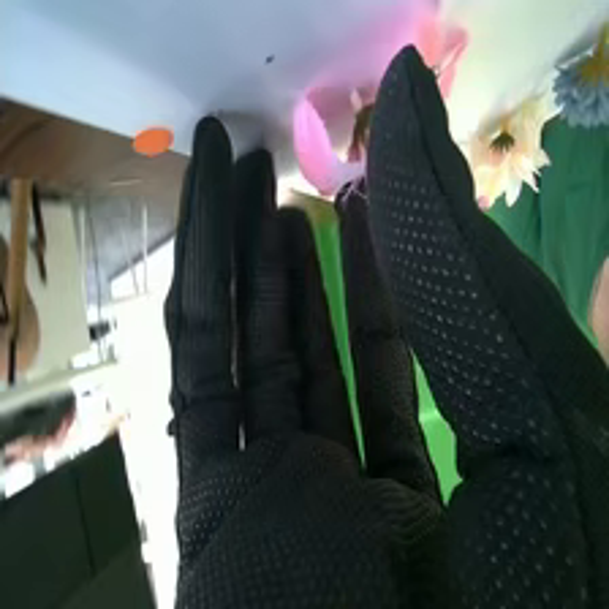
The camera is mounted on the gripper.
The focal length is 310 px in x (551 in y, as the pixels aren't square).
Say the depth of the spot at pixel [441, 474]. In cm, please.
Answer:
Estimated at 123.8 cm.
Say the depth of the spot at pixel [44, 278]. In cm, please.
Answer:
Estimated at 153.2 cm.
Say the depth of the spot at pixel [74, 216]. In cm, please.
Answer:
Estimated at 176.9 cm.
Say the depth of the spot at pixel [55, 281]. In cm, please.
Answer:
Estimated at 157.9 cm.
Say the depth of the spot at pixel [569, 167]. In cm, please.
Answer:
Estimated at 67.2 cm.
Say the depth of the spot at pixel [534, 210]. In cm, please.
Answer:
Estimated at 72.3 cm.
